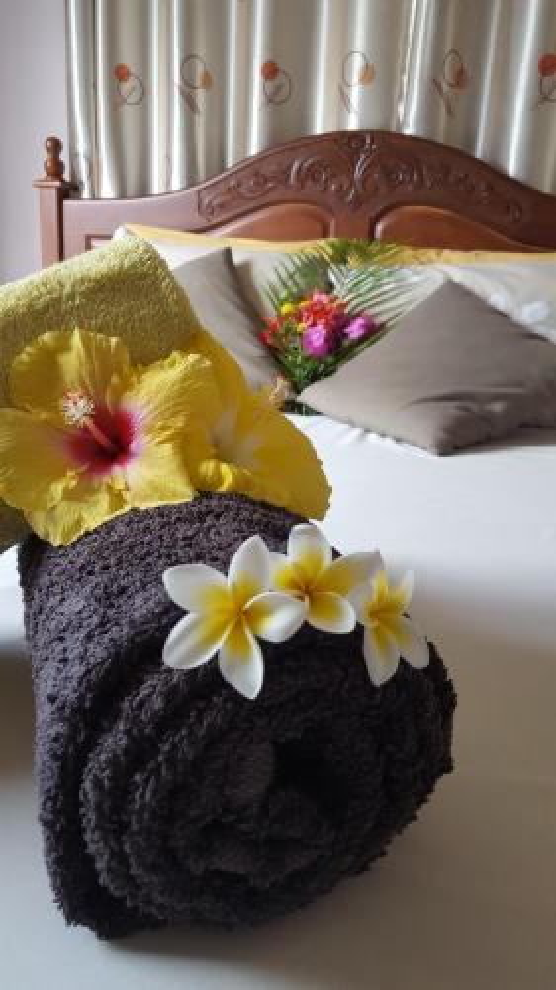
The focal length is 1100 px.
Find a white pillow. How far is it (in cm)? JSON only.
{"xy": [206, 244], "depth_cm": 236.0}
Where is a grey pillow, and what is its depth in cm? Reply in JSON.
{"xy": [228, 313], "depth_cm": 215.6}
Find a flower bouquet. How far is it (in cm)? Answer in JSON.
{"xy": [331, 307], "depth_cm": 212.4}
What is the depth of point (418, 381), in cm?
195.7
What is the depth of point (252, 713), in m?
0.99
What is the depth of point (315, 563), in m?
1.01
